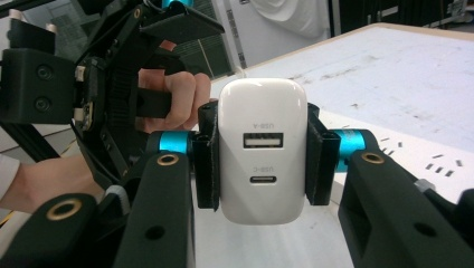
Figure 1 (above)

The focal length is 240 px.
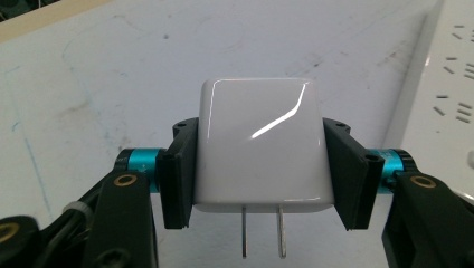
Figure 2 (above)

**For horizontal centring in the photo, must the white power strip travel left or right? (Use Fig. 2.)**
left

